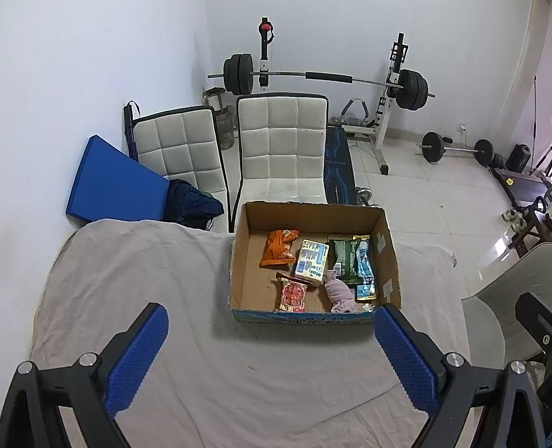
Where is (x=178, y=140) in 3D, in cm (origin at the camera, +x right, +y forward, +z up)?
(-41.1, 100.3, 35.6)

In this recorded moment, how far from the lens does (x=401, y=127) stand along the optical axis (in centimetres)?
215.6

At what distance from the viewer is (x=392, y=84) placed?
157.1 cm

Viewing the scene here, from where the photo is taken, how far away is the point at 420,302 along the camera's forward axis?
537 millimetres

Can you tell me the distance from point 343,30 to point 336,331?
1.996 metres

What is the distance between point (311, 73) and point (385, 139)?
1.050 m

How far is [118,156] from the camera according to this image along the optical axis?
797 millimetres

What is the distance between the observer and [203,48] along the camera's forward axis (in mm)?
1563

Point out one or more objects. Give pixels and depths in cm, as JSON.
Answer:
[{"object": "cloth-covered table", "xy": [184, 364], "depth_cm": 45.1}]

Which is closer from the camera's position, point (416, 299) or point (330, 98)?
point (416, 299)

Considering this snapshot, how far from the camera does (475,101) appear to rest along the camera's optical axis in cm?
173.4

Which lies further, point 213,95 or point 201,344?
point 213,95

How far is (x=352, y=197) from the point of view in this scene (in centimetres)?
157.6

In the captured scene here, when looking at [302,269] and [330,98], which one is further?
[330,98]

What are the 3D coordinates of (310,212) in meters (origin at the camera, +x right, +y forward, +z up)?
(0.079, 0.597, 0.026)

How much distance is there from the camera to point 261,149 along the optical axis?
1.143m

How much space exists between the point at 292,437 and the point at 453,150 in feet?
8.963

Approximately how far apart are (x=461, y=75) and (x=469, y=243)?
58.83 inches
